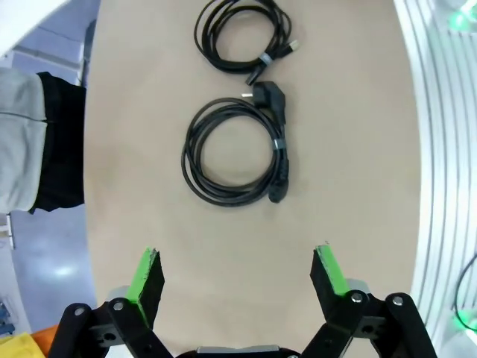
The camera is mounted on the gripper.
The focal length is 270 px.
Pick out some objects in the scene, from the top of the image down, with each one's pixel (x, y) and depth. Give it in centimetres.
coiled black power cable: [279, 46], 34.3 cm
coiled black power cable: [274, 183], 36.1 cm

